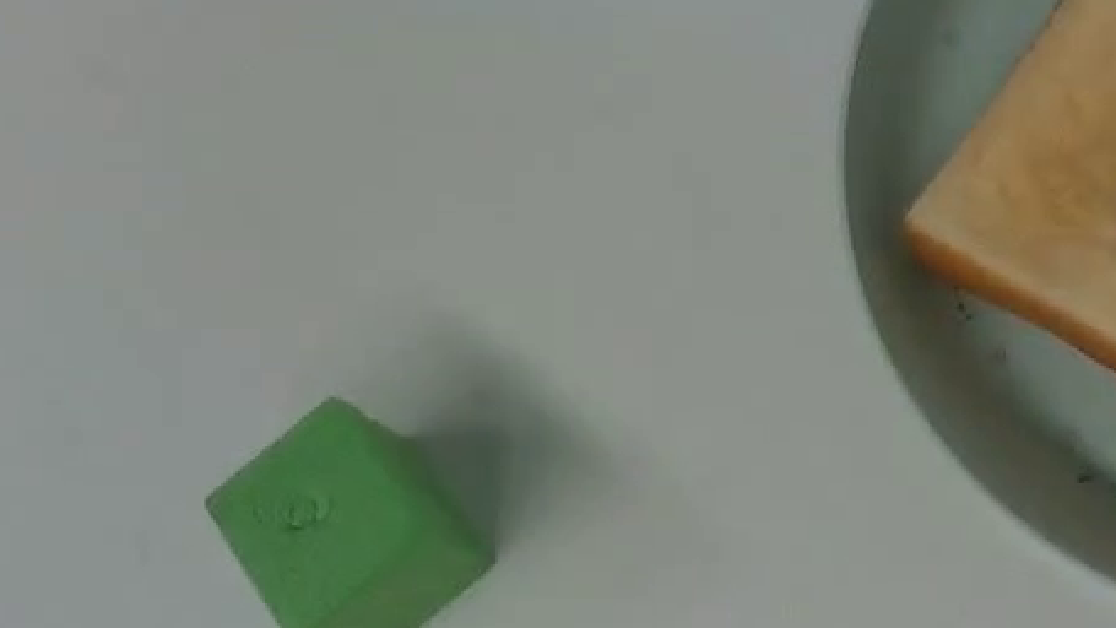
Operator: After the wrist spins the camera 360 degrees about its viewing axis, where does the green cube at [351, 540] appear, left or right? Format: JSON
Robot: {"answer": "left"}
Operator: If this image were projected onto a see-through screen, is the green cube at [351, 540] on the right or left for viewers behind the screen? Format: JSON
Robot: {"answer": "right"}
